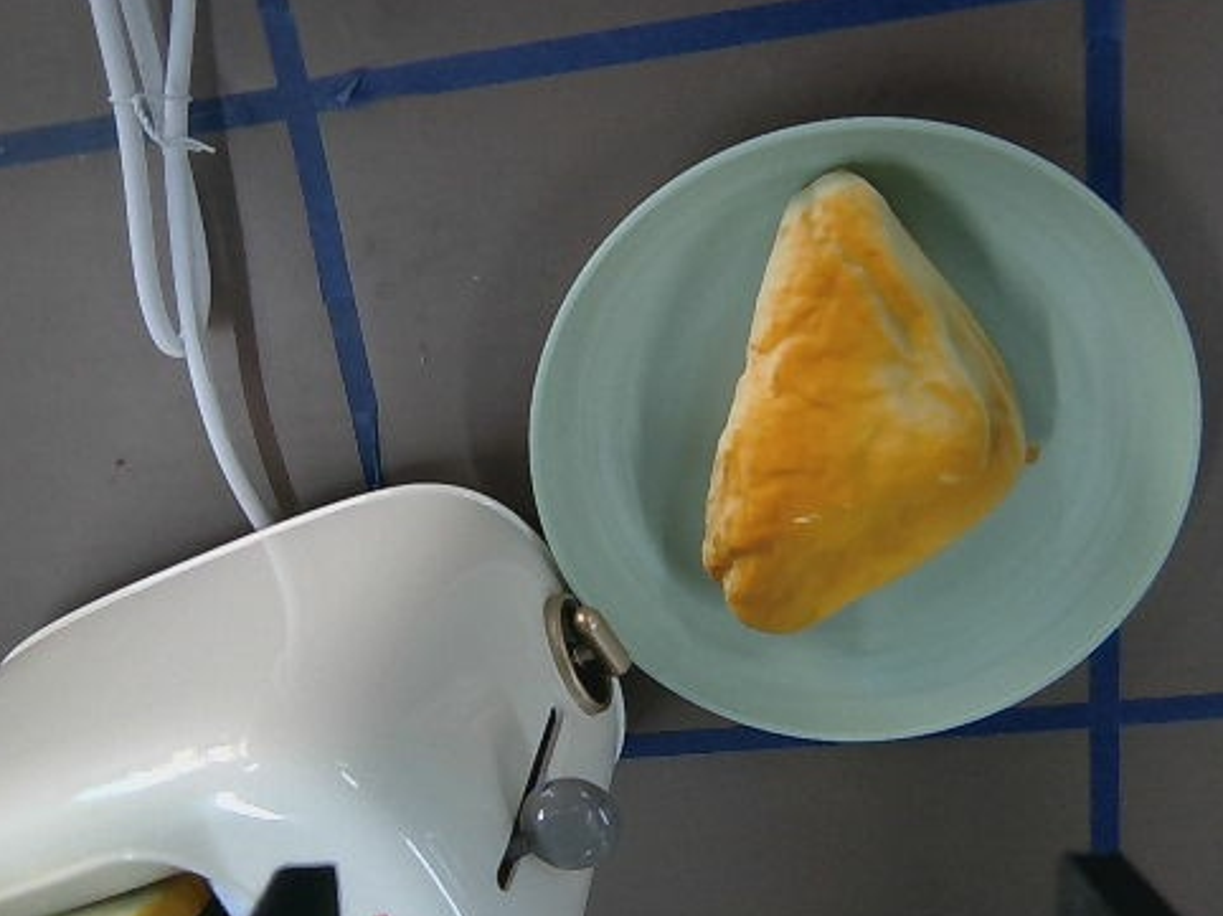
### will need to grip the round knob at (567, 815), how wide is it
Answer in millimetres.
24

